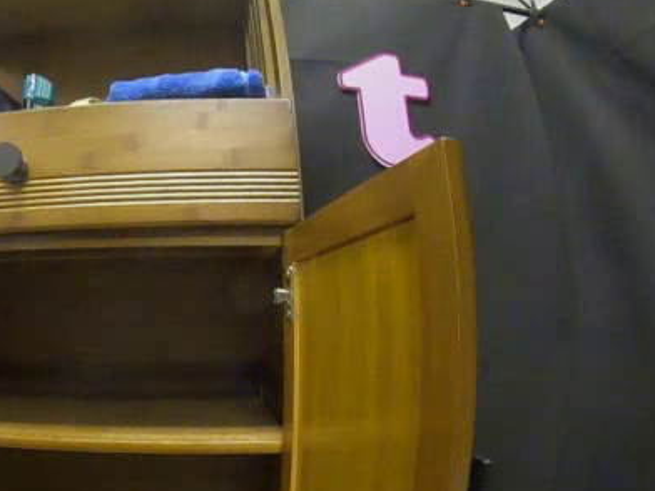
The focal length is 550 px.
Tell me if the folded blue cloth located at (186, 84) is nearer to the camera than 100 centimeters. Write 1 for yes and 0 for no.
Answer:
1
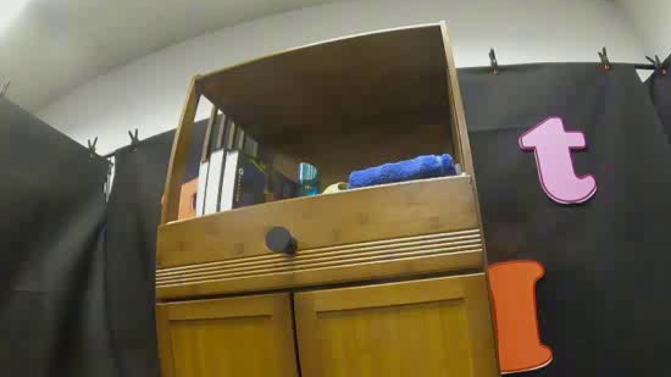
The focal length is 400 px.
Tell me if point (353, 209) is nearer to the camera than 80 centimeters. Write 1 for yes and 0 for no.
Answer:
1
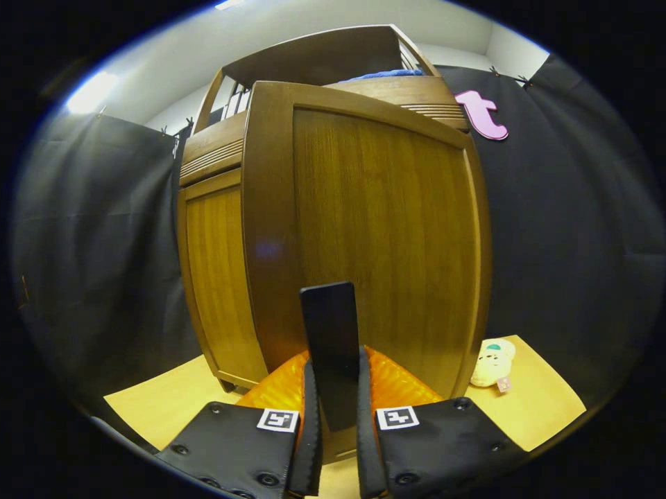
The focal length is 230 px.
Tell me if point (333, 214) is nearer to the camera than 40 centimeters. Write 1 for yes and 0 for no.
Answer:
1
